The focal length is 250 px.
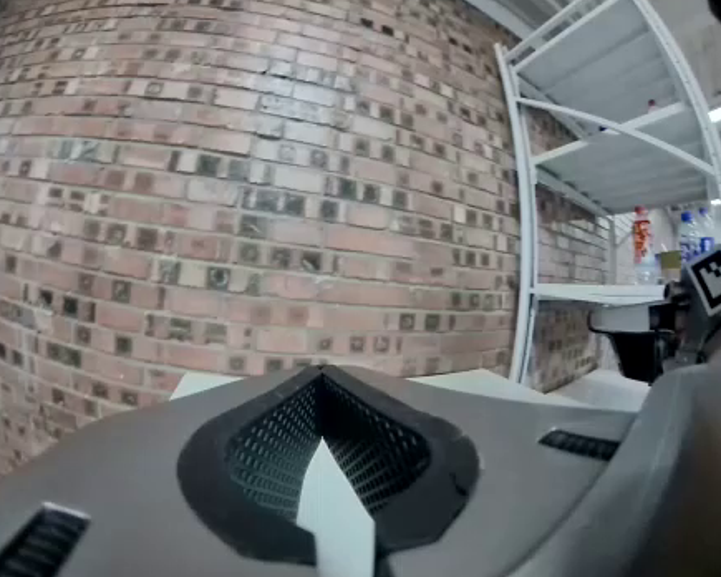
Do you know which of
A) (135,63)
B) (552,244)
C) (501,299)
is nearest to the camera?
(135,63)

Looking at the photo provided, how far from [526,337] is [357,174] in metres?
0.728

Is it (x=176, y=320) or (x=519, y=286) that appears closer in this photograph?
(x=176, y=320)

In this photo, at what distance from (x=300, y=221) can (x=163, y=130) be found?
1.301 ft

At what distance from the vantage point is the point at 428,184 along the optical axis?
649 mm

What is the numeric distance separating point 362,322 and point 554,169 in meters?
0.875

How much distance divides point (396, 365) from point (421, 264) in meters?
0.269

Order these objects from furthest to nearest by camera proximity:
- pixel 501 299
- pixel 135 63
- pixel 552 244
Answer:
pixel 552 244
pixel 501 299
pixel 135 63

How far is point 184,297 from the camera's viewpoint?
1.489 feet

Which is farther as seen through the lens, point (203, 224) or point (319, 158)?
point (319, 158)

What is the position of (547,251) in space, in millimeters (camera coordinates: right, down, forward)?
(745, -115, 889)

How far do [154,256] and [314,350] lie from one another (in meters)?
0.408

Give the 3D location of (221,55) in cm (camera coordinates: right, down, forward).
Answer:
(-34.6, -58.4, 39.9)

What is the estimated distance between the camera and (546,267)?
890 millimetres

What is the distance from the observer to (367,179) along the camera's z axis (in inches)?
22.83

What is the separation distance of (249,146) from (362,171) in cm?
28.1

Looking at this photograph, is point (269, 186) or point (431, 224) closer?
point (269, 186)

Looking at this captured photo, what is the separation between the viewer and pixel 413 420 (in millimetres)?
74

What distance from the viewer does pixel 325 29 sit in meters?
0.490

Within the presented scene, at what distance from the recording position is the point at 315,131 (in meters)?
0.519

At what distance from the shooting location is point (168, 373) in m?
0.454

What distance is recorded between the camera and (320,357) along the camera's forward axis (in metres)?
0.579

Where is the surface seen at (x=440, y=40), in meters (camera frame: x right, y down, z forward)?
(0.341, -0.896, 0.644)
